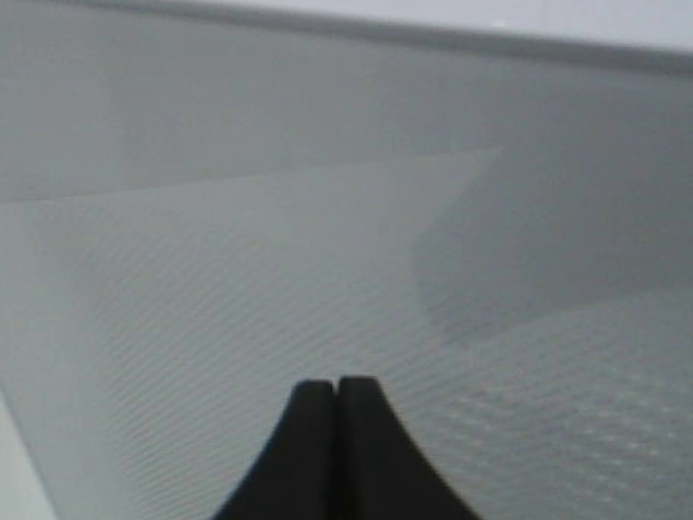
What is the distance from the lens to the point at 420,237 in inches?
4.97

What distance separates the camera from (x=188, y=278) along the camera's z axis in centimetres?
16.4

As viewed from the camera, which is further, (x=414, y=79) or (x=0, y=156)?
(x=0, y=156)

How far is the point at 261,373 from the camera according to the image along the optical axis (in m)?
0.169

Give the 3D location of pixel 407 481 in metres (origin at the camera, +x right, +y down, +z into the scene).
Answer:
(0.007, 0.025, 0.087)

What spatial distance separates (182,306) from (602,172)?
0.101 meters

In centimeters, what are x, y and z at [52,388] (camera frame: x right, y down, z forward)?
(-8.9, 3.9, 22.8)

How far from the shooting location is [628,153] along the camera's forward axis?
0.335 feet

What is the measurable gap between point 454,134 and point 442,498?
5.5cm

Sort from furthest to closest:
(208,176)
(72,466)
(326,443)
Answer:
1. (72,466)
2. (208,176)
3. (326,443)

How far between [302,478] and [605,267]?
0.183ft

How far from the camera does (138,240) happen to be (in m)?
0.166

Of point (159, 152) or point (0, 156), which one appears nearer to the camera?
point (159, 152)

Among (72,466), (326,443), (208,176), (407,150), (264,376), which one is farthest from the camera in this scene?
(72,466)

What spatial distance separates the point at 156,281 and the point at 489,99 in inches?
3.70

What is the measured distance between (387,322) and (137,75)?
66 mm

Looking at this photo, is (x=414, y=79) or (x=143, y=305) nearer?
(x=414, y=79)

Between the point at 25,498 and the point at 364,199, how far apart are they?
31.7cm

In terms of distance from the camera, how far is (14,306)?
0.211 metres

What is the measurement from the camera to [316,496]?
8.5 cm

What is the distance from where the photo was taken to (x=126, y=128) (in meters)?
0.148

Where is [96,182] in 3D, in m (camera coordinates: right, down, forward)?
(-0.054, -0.017, 0.162)

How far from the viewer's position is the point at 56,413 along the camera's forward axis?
9.27 inches
